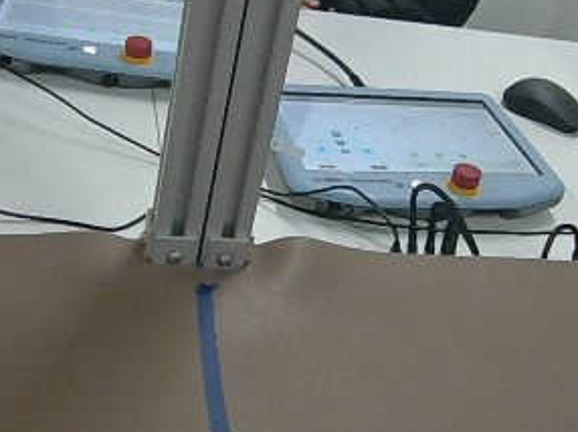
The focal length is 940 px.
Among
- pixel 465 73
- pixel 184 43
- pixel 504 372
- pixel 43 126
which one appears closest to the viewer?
pixel 184 43

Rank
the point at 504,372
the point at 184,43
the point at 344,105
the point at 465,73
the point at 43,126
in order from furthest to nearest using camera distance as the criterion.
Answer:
the point at 465,73, the point at 344,105, the point at 43,126, the point at 504,372, the point at 184,43

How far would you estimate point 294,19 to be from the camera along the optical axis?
0.525 meters

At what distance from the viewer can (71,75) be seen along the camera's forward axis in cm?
100.6

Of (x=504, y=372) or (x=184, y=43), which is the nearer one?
(x=184, y=43)

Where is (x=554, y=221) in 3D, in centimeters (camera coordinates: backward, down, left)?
(-95.9, 0.5, -27.6)

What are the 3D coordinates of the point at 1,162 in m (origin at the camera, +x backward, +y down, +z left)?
(-0.866, -0.049, 0.259)

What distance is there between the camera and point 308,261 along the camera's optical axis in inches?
25.42

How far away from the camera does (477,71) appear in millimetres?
1244

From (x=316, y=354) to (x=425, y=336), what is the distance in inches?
3.11

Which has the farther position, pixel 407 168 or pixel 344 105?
pixel 344 105

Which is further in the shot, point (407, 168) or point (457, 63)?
point (457, 63)

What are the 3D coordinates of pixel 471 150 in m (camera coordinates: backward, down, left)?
(-0.991, -0.070, -0.196)

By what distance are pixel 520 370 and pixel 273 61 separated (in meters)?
0.251

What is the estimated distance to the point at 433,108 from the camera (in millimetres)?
1057

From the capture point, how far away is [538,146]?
43.08 inches

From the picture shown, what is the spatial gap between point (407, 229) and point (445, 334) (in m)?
0.285

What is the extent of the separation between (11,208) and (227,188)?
0.303 m

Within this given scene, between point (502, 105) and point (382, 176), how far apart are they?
0.334 metres

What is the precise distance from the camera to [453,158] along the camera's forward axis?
96.7 centimetres

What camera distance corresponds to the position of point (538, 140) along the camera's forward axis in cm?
110.8

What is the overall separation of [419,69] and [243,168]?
68.4 centimetres

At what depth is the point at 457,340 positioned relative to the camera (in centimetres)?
60.7
